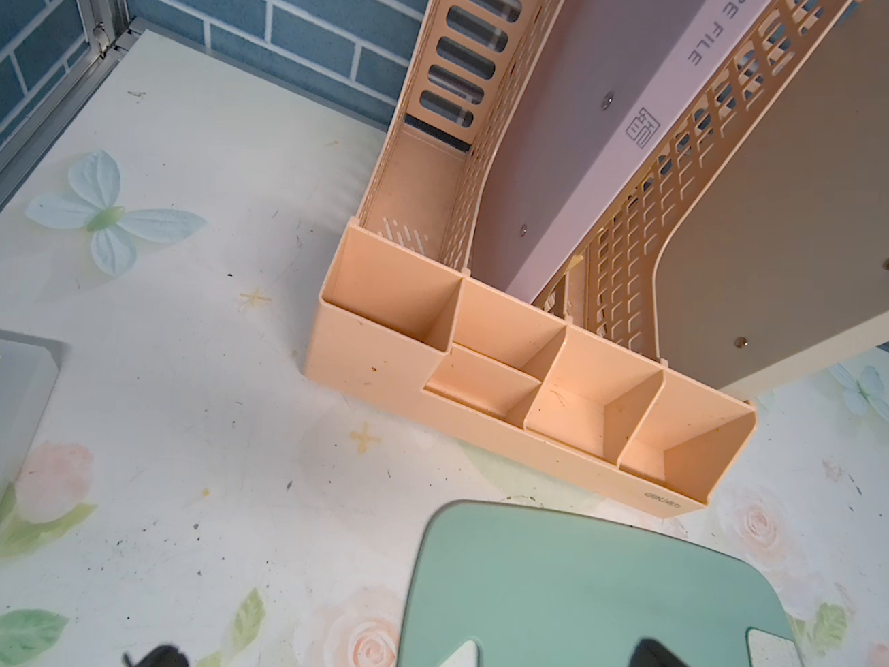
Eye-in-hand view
**Fingertips to the peach file organiser at 482,365: how far?**
Approximately 243 millimeters

**Fingertips to the pale green board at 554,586: how far?**
Approximately 279 millimeters

